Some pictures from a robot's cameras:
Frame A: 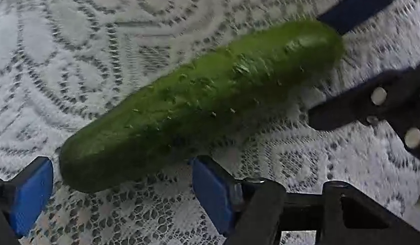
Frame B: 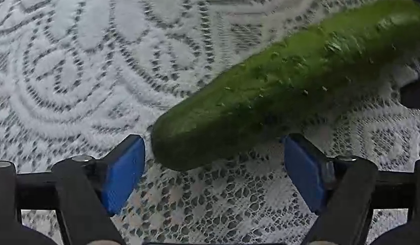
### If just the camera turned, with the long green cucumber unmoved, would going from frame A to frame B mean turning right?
No.

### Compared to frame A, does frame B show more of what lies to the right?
No.

